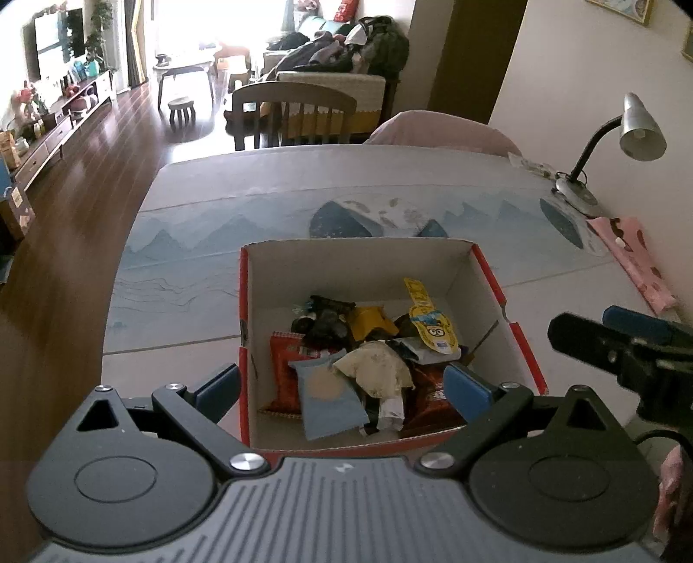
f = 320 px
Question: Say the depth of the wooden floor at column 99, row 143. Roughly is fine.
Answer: 2.20 m

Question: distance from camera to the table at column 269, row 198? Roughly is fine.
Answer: 0.56 m

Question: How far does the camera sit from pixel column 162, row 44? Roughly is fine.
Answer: 2.96 m

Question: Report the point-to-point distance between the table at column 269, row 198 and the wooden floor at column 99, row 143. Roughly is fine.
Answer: 2.97 m

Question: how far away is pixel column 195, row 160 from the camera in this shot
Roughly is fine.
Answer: 0.63 m

